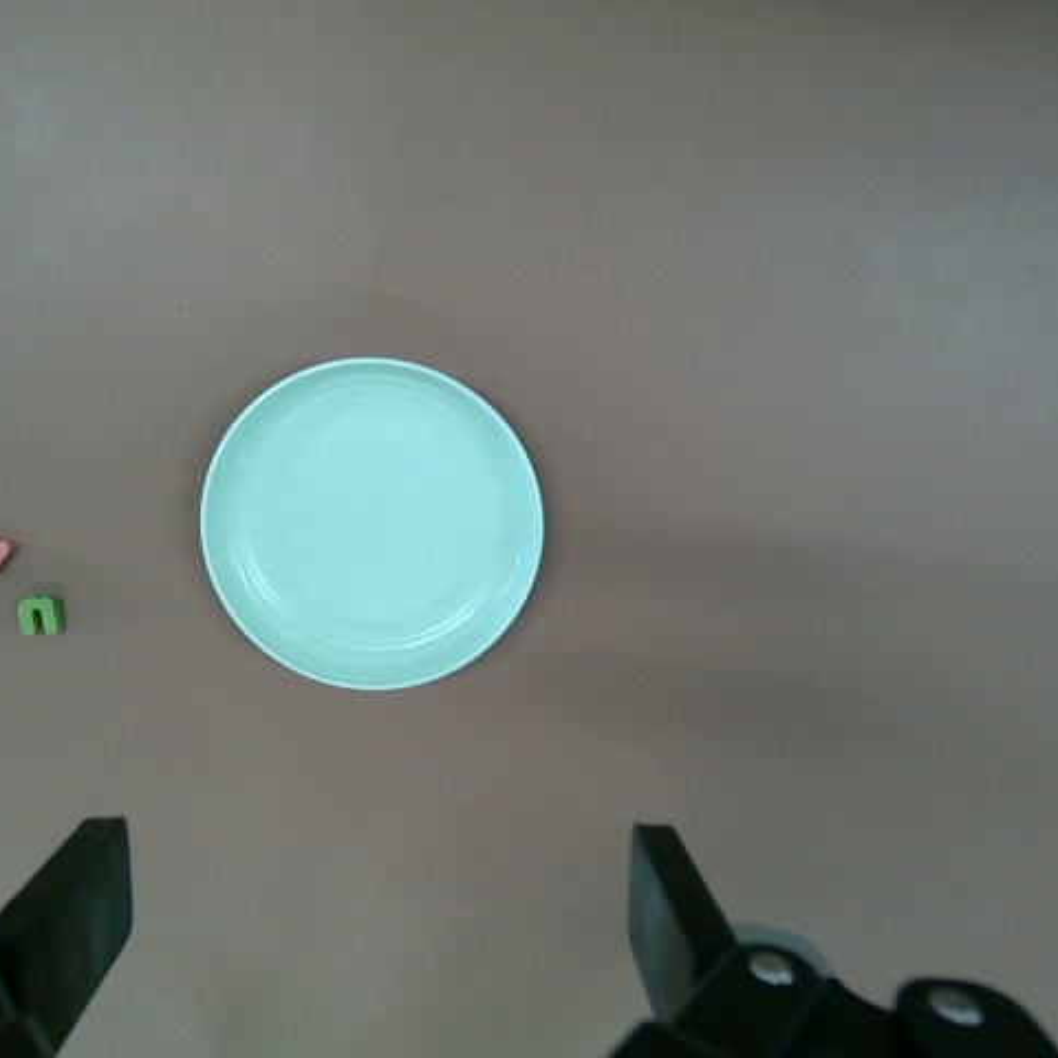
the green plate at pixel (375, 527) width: 8 inches.
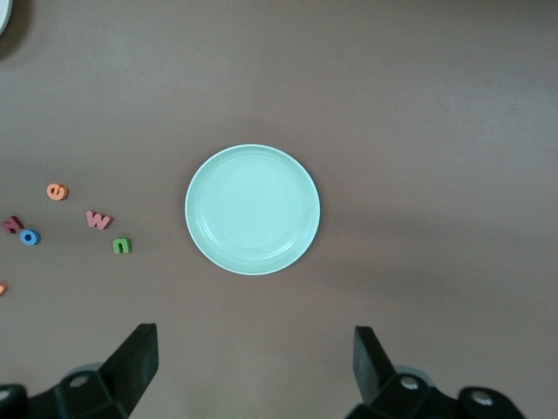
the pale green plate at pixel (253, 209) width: 8 inches.
